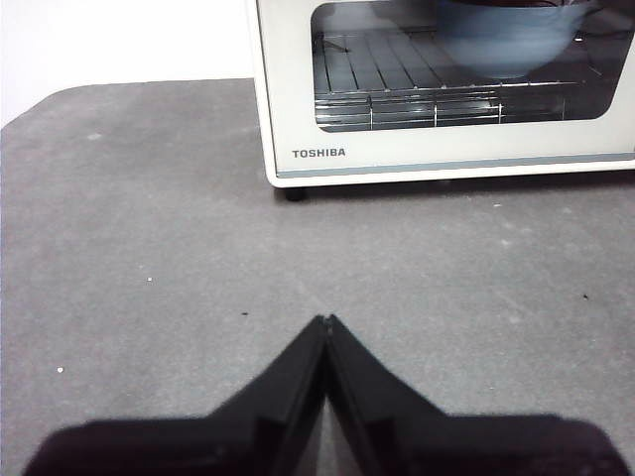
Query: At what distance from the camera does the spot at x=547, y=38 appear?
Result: 31.2 centimeters or so.
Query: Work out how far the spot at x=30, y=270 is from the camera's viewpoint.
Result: Looks like 33.1 centimeters.
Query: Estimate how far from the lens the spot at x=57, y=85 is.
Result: Estimated at 70.0 centimeters.
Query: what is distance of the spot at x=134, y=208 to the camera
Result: Close to 39.6 centimeters.
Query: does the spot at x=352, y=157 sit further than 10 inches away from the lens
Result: yes
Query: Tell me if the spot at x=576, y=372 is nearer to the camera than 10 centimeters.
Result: no
